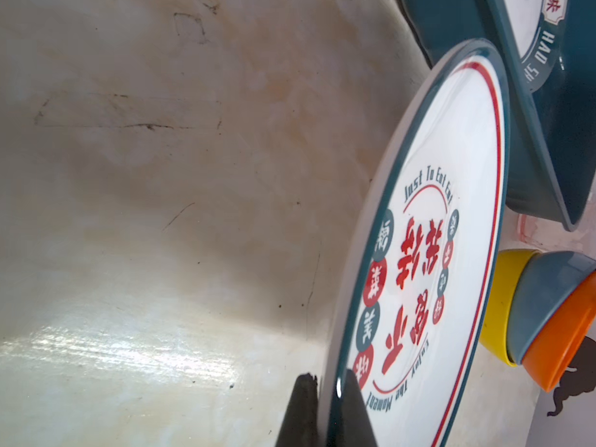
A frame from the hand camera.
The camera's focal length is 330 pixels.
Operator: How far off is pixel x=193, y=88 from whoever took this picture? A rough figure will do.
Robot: 148 mm
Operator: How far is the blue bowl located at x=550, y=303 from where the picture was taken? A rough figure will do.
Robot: 256 mm
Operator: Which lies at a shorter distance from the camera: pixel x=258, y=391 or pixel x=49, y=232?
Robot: pixel x=49, y=232
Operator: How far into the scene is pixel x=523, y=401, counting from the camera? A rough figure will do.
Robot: 568 mm
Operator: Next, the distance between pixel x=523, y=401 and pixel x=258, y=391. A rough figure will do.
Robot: 598 mm
